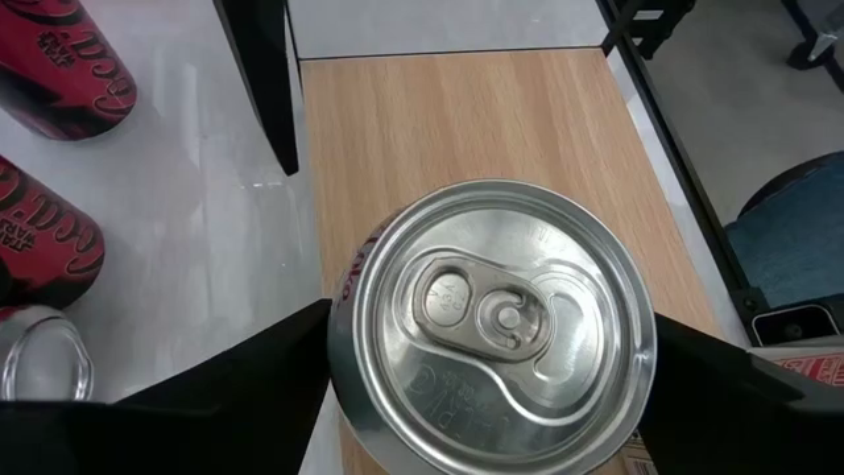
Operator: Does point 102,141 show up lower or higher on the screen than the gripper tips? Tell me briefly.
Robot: In the frame, point 102,141 appears higher than the gripper tips.
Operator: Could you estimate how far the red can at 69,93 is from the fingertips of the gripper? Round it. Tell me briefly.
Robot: 0.25 metres away.
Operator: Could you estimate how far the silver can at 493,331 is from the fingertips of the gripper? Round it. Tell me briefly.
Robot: 0.03 metres away.
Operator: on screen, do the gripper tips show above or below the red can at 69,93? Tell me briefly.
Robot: In the picture, the gripper tips are below the red can at 69,93.
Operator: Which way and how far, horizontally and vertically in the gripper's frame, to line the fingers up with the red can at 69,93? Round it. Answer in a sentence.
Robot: The gripper should go 0.20 metres left and 0.05 metres up.
